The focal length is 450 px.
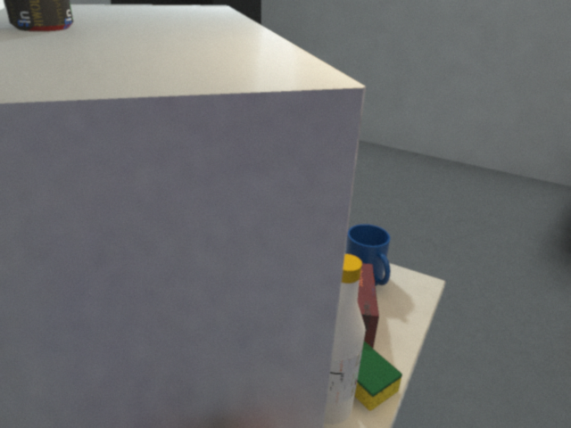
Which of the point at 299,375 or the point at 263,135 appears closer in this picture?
the point at 263,135

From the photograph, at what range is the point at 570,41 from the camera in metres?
2.377

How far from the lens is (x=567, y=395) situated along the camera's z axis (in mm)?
1373

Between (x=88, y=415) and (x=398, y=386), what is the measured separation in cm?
39.5

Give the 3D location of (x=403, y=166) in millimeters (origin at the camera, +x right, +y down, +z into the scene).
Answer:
(736, -297, 2830)

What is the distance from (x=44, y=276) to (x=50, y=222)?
0.044 metres

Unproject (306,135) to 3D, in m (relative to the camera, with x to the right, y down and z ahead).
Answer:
(0.015, -0.056, 0.324)

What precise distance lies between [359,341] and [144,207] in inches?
12.15

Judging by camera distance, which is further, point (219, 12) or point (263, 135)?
point (219, 12)

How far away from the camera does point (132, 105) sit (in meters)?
0.278

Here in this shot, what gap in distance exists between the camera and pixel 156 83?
0.309 metres

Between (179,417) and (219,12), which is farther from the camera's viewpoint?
(219,12)

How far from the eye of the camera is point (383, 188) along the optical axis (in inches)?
100.31

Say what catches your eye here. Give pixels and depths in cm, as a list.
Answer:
- mug (370, 252): 77.8 cm

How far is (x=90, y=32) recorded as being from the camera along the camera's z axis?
47.6 cm

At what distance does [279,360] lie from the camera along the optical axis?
1.416ft

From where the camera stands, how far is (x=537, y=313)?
5.541 feet

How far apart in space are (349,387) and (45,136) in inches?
17.18
